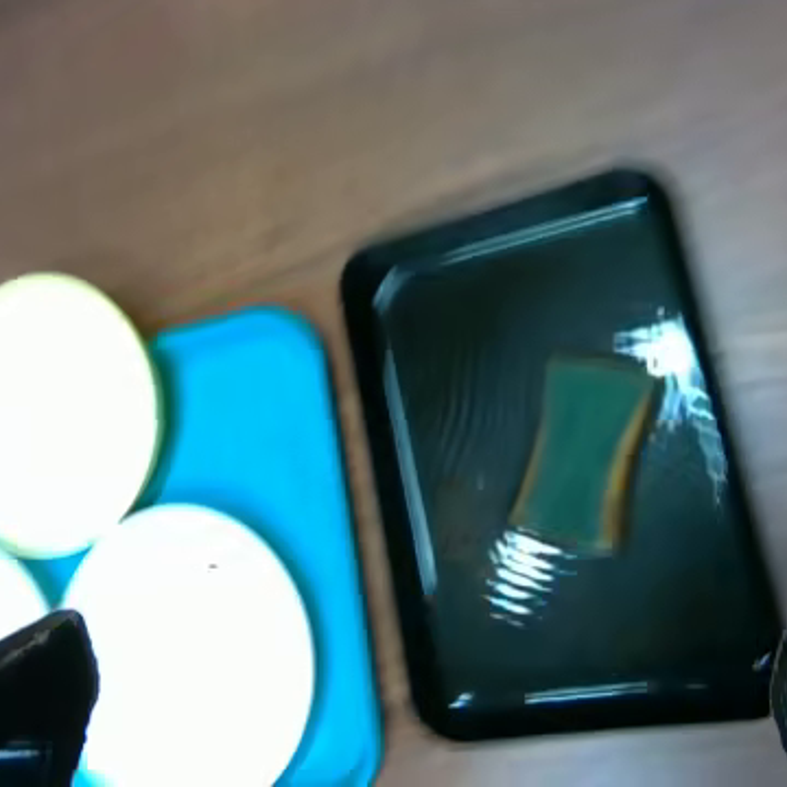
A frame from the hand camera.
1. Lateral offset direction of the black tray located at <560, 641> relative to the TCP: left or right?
right
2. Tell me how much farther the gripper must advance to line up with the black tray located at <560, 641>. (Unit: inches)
roughly 8.5 inches
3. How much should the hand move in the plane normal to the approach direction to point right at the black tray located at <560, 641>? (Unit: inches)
2.7 inches to the right and 8.2 inches down
